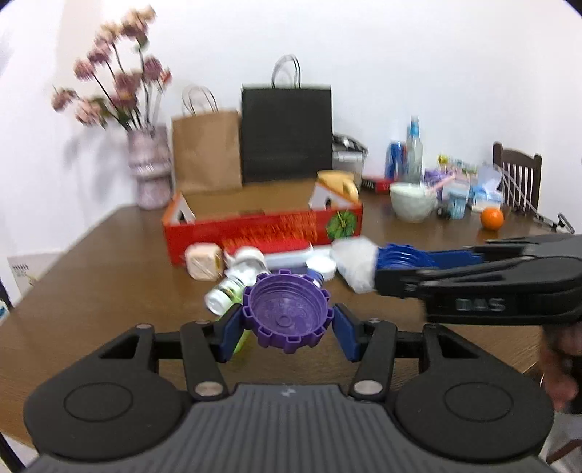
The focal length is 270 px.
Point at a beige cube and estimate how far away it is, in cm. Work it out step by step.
Location: (202, 260)
Edge pixels: (204, 242), (204, 280)
Span in pixels = 280 - 242 = 38 px
Physical span ~ 5.3 cm
Distance from the camera = focal length * physical span / span in pixels = 270 * 5.3 / 38 = 37.7 cm
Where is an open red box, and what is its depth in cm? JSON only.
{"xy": [262, 226], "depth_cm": 41.1}
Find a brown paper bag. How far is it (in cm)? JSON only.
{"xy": [207, 153], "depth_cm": 72.4}
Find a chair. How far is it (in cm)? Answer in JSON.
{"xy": [518, 175], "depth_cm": 89.0}
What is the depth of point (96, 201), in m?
0.77
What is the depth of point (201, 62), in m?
0.67
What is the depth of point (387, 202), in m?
0.72
